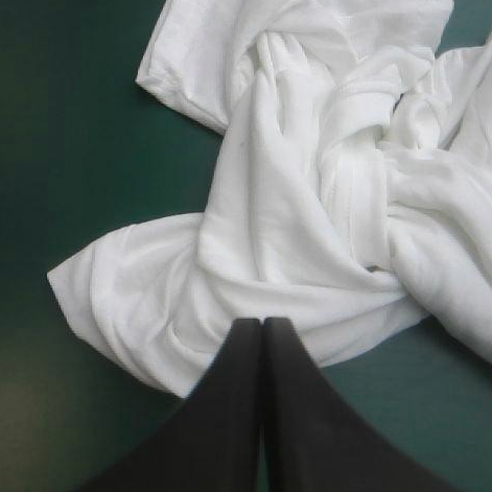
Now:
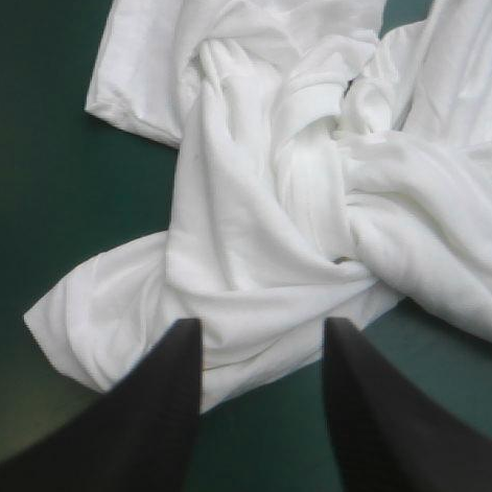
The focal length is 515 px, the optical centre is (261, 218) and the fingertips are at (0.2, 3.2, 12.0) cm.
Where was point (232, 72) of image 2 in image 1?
[288, 67]
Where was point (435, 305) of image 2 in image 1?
[460, 328]
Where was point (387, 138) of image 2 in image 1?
[434, 156]
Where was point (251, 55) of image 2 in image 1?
[307, 54]
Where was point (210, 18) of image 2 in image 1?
[273, 10]
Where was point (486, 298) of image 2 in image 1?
out of view
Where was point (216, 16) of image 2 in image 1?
[279, 9]
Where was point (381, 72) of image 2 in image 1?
[435, 90]
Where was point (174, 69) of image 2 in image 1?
[231, 55]
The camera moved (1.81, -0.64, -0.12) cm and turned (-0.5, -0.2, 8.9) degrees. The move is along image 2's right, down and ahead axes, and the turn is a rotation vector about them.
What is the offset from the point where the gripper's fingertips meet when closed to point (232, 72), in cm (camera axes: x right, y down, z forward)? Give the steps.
Match in image 1: (288, 67)
Lens distortion: small
Without the rotation = (288, 67) rotated by (0.5, 0.2, -8.9) degrees = (266, 60)
Parallax in x = 266 - 232 = 34 px
Pixels from centre = 266 - 261 = 5 px
Depth = (focal length × move right - pixels from centre × move ahead) / parallax = (515 × 1.81 - 5 × (-0.12)) / 34 = (932.15 - (-0.6)) / 34 = 932.75 / 34 = 27.4 cm
Right of the camera = (x - centre x) × depth / focal length = (232 - 261) × 27.4 / 515 = -1.5 cm
Down from the camera = (y - centre y) × depth / focal length = (72 - 218) × 27.4 / 515 = -7.8 cm
From the fingertips = (right, down, depth) - fingertips = (-1.5, -7.8, 27.4) - (0.2, 3.2, 12.0) = (-1.7, -11.0, 15.4) cm
Between the fingers? no
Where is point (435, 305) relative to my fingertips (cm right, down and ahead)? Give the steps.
Match in image 1: (460, 328)
Lens distortion: small
Without the rotation = (460, 328) rotated by (0.5, 0.2, -8.9) degrees = (476, 291)
Parallax in x = 476 - 435 = 41 px
Pixels from centre = 476 - 261 = 215 px
Depth = (focal length × move right - pixels from centre × move ahead) / parallax = (515 × 1.81 - 215 × (-0.12)) / 41 = (932.15 - (-25.8)) / 41 = 957.95 / 41 = 23.4 cm
Right of the camera = (x - centre x) × depth / focal length = (435 - 261) × 23.4 / 515 = 7.9 cm
Down from the camera = (y - centre y) × depth / focal length = (305 - 218) × 23.4 / 515 = 4.0 cm
From the fingertips = (right, down, depth) - fingertips = (7.9, 4.0, 23.4) - (0.2, 3.2, 12.0) = (7.7, 0.8, 11.4) cm
Between the fingers? no
